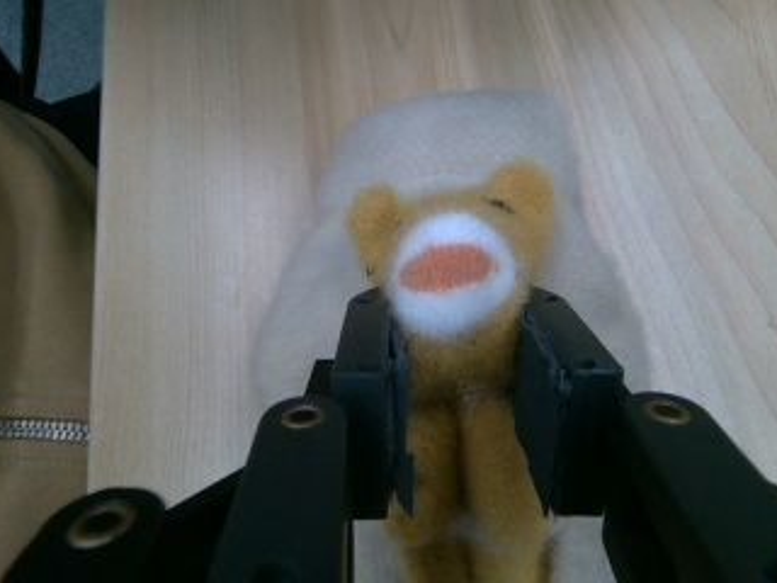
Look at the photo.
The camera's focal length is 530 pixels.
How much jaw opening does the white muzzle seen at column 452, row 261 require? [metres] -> About 0.020 m
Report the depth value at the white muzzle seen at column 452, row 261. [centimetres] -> About 7.9 cm
